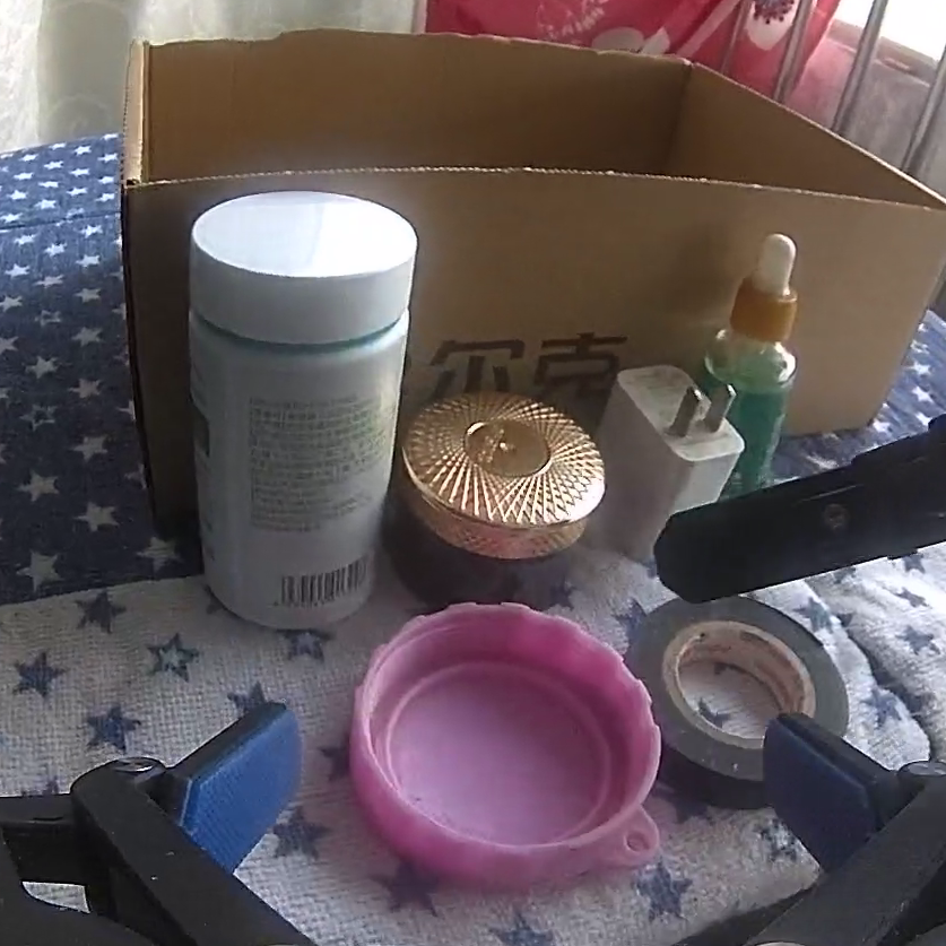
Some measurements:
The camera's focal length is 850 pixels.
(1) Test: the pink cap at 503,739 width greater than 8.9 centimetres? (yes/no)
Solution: no
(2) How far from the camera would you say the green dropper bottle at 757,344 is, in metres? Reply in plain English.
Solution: In this image, the depth of the green dropper bottle at 757,344 is roughly 0.262 metres.
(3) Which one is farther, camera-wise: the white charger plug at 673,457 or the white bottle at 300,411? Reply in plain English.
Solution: Measured from the camera, the farther of the white charger plug at 673,457 and the white bottle at 300,411 is the white charger plug.
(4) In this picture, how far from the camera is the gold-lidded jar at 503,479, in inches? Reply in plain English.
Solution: The distance from the camera to the gold-lidded jar at 503,479 is 8.7 inches.
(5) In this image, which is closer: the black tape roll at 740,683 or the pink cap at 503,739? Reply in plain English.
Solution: The nearer to the camera, of the black tape roll at 740,683 and the pink cap at 503,739, is the pink cap.
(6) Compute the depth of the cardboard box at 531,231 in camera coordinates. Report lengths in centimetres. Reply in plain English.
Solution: The range from the camera to the cardboard box at 531,231 is 22.5 centimetres.
